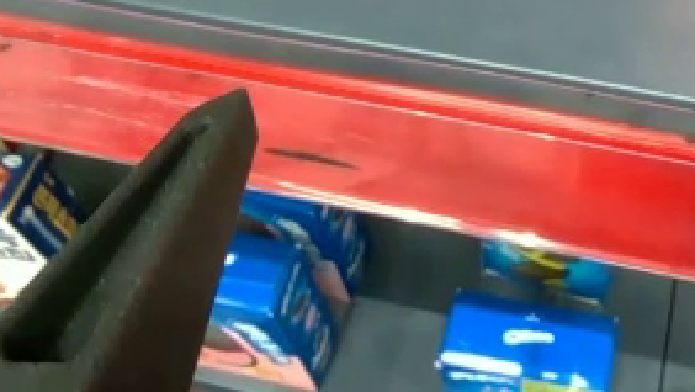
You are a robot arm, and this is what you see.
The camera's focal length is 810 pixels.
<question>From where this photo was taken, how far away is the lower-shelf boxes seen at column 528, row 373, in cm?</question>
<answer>Approximately 48.6cm</answer>
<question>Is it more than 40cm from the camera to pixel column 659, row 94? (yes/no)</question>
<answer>No</answer>
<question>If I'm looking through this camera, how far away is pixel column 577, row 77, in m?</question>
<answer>Approximately 0.210m</answer>
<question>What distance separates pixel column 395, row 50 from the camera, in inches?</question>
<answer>Approximately 8.9in</answer>
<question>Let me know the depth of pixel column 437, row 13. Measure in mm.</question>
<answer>Approximately 230mm</answer>
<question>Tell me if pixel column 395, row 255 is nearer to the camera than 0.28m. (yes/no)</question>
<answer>No</answer>
